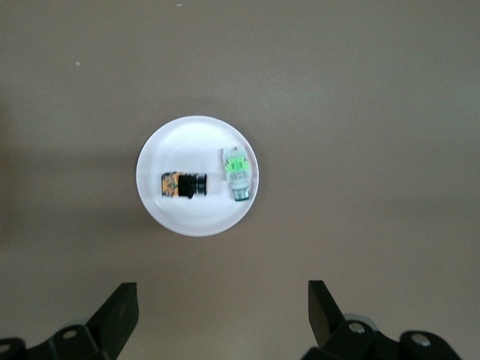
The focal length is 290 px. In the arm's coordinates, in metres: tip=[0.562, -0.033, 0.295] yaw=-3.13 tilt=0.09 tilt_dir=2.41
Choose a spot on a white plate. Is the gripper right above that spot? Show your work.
White plate: pixel (189, 144)
Spot straight below the gripper: (220, 186)
Error right in the image ≈ -0.045 m
Error up in the image ≈ 0.066 m
Image right, in the arm's axes = (cos(yaw), sin(yaw)) = (cos(-3.13), sin(-3.13)) = (-1.000, -0.012)
Image up, in the arm's axes = (-sin(yaw), cos(yaw)) = (0.012, -1.000)
Move = error right × image right + error up × image up = -0.045 × (-1.000, -0.012) + 0.066 × (0.012, -1.000) = (0.046, -0.065) m
Goal = tip + move = (0.562, -0.033) + (0.046, -0.065) = (0.608, -0.098) m
Distance to move = √(0.046² + (-0.065)²) = 0.080 m
Lined up (within 0.02 m)? 0.080 ≥ 0.02, so no
